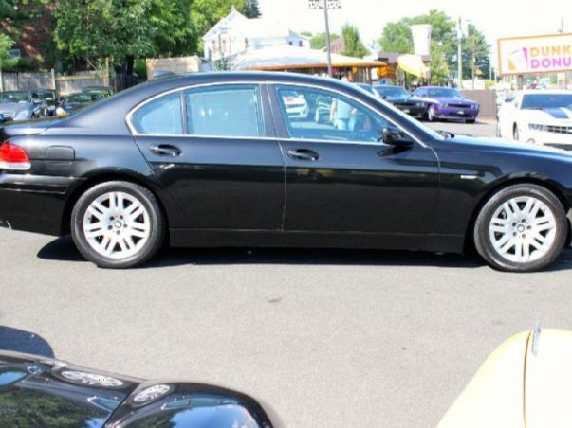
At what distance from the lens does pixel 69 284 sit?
238 inches

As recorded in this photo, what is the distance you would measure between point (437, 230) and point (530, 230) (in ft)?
2.64

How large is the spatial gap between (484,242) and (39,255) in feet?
13.2

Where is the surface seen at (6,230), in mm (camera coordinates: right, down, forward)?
(-3091, 182, 8333)

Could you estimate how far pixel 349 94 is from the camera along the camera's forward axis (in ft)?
20.9

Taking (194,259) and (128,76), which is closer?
(194,259)

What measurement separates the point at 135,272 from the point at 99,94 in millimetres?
26288

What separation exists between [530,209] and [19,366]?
4797 millimetres

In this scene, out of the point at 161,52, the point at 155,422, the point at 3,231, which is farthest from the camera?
the point at 161,52

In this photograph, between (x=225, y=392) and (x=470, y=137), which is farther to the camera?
(x=470, y=137)

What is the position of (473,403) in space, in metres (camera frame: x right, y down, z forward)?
(0.60, 0.60, 2.41)

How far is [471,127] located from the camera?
28.4 meters

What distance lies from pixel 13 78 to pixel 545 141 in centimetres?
3229

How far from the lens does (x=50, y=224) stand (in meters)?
6.45

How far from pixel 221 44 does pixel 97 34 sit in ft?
50.9

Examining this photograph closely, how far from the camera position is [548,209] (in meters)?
6.31

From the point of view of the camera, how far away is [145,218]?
6336 mm

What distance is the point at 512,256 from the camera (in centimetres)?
637

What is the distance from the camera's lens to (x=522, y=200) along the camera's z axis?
20.7 feet

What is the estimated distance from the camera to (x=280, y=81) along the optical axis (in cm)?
640

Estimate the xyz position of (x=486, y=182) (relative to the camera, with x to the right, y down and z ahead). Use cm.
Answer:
(167, -26, 626)

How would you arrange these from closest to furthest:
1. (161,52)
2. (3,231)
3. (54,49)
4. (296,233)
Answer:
1. (296,233)
2. (3,231)
3. (54,49)
4. (161,52)
